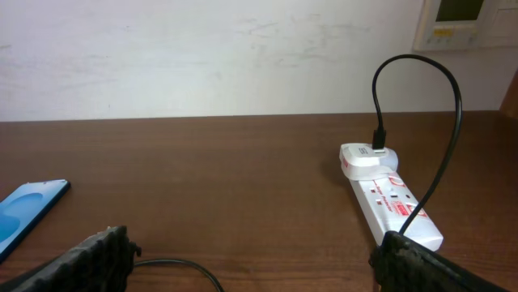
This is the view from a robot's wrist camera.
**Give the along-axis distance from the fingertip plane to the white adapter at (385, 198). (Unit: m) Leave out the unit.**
0.200

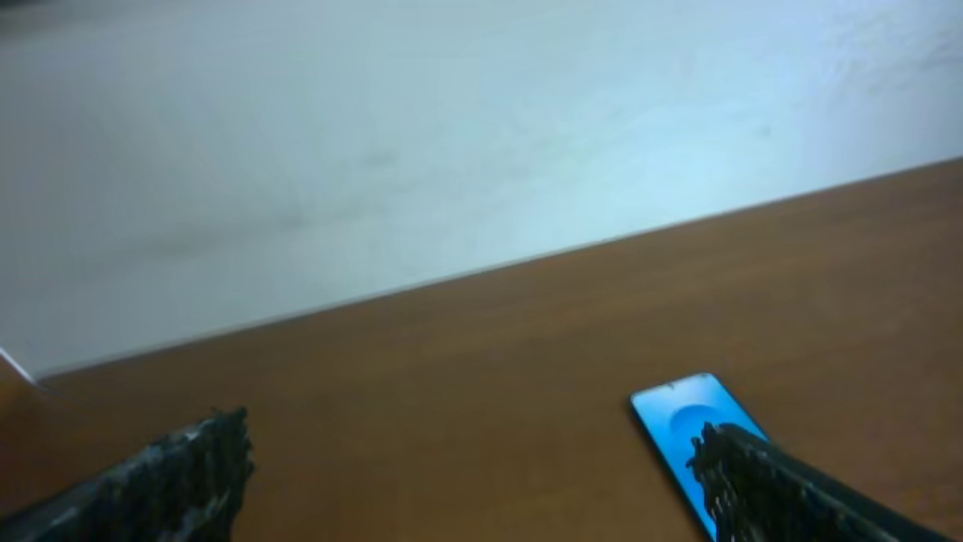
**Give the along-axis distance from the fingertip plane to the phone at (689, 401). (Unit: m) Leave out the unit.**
0.232

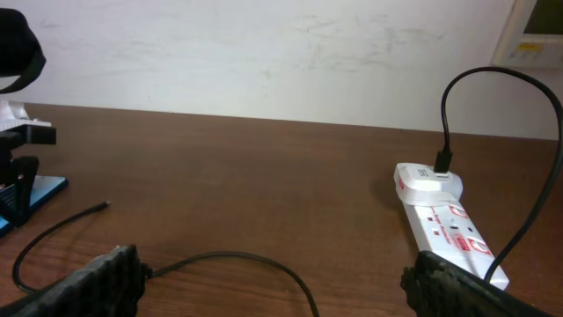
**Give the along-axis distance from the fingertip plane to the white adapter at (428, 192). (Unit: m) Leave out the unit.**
0.218

